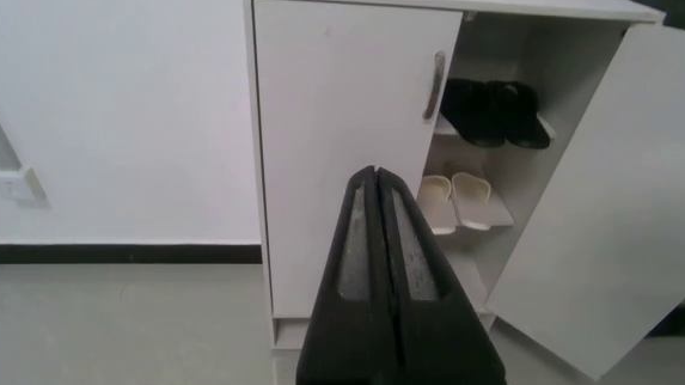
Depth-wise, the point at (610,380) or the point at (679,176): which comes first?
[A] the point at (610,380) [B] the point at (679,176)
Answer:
B
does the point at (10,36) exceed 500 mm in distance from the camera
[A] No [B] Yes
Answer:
B
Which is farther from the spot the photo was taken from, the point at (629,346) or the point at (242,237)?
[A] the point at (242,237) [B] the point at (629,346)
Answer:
A
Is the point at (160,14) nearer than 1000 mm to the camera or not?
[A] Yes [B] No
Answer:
A
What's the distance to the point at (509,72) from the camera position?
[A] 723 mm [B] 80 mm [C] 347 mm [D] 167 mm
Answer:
A
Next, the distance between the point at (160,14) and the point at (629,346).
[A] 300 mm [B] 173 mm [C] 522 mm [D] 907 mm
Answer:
D
